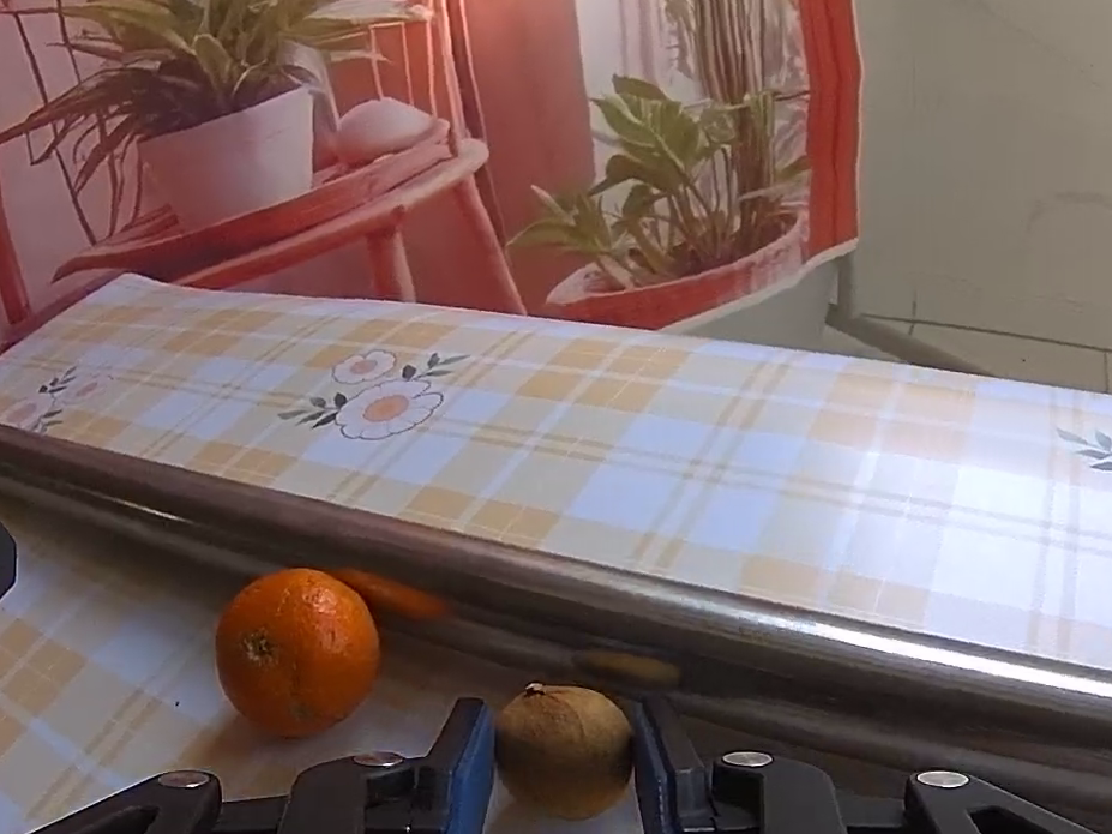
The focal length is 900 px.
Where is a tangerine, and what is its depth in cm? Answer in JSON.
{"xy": [294, 637], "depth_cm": 18.7}
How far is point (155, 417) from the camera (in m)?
0.351
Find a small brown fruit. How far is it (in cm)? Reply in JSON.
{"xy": [560, 735], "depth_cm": 13.2}
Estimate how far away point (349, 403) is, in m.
0.327
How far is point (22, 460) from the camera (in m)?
0.296
